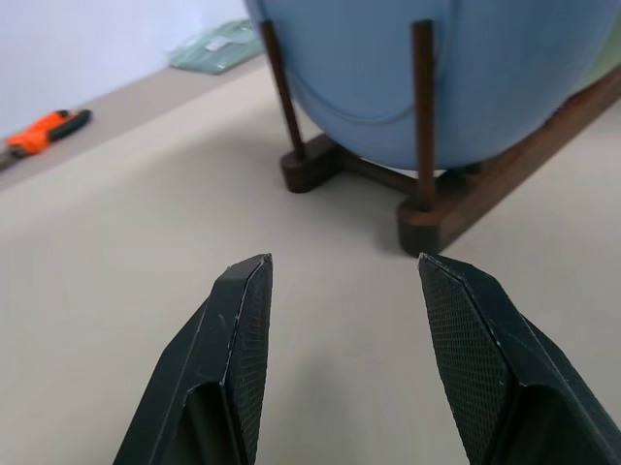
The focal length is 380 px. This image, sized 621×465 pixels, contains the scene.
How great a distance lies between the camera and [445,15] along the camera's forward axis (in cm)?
12.1

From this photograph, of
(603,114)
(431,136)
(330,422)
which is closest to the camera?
(330,422)

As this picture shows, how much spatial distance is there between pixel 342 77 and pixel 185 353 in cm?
14.6

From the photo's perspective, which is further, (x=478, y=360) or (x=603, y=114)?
(x=603, y=114)

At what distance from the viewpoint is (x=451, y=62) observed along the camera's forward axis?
13.0cm

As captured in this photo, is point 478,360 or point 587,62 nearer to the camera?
point 478,360

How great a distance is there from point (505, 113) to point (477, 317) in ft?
0.336

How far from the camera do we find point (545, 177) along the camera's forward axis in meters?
0.201

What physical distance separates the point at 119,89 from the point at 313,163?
450 millimetres

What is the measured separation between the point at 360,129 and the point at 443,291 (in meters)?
0.116

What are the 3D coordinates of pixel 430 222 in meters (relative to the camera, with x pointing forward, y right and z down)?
(0.171, 0.053, -0.005)

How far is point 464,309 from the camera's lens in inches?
2.95

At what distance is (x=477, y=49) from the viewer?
125 mm

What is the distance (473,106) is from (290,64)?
0.334 feet

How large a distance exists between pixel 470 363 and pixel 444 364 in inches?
0.61

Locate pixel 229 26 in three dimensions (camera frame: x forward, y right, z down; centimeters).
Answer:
(59.1, -12.4, -32.2)

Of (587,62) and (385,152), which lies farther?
(385,152)

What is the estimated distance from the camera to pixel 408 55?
0.139 m

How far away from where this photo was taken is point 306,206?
9.01 inches

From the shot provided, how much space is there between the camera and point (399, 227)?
0.179 metres

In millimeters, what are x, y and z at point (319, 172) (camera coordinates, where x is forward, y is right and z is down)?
(243, 6, -39)

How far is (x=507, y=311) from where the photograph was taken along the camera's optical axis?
2.72 inches

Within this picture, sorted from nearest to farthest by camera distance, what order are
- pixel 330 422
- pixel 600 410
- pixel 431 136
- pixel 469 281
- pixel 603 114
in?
pixel 600 410
pixel 469 281
pixel 330 422
pixel 431 136
pixel 603 114
